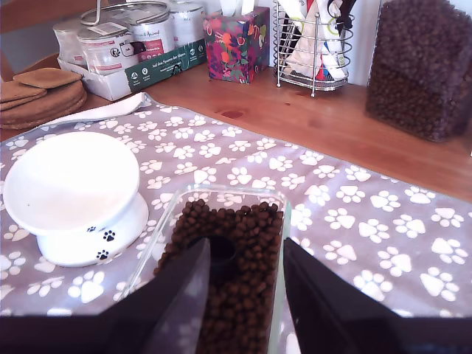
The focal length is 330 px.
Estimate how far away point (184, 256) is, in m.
0.113
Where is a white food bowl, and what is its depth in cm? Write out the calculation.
Location: (71, 188)
Edges: (49, 139), (107, 256)
Size in pixels = sqrt((107 - 49)^2 + (256 - 139)^2) = 131 px
Physical size: about 14.9 cm
Depth = focal length * physical size / size in pixels = 330 * 14.9 / 131 = 37.5 cm
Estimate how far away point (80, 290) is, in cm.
32.0
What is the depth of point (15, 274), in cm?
34.5
